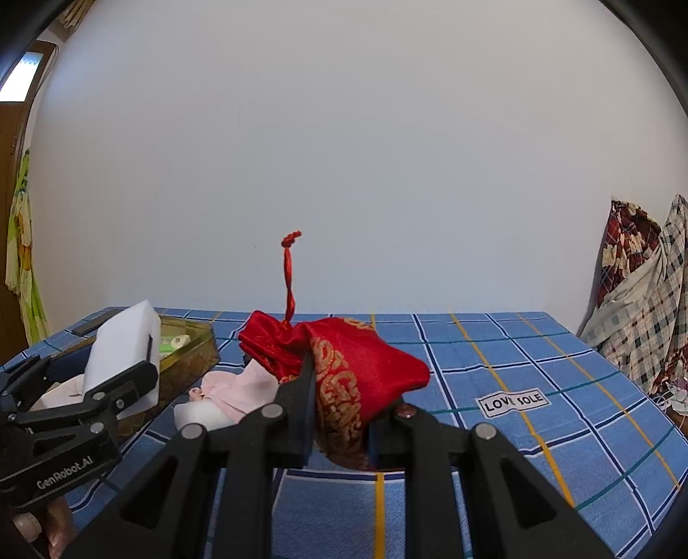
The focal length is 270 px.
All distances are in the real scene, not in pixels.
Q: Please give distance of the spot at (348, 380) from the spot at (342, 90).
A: 50.7 centimetres.
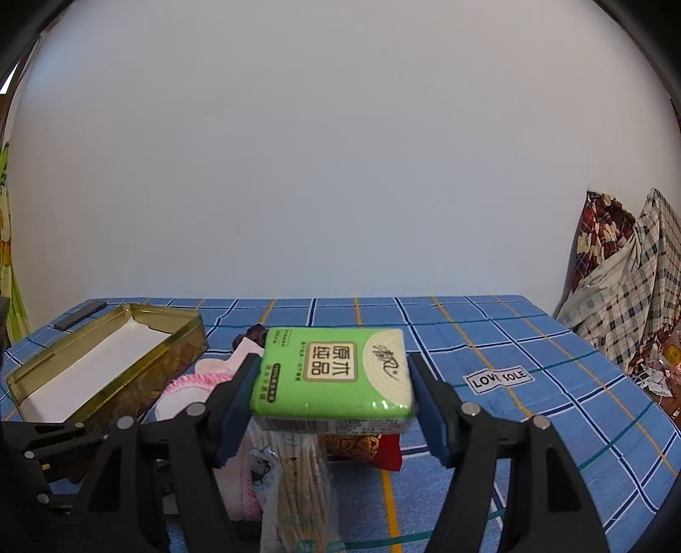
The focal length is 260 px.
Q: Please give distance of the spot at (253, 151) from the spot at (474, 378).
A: 50.9 centimetres.
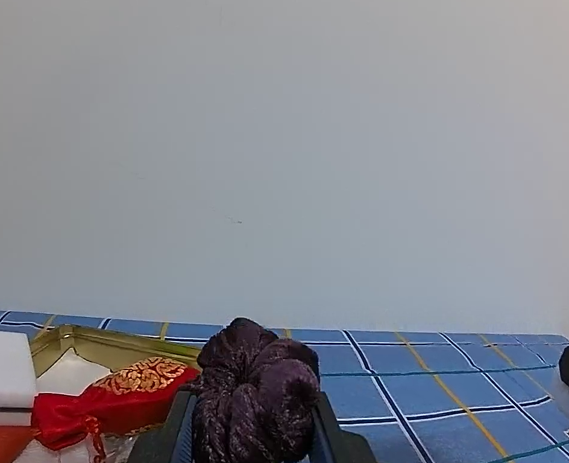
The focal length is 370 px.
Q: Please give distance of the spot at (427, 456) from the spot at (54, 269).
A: 47.3 centimetres.
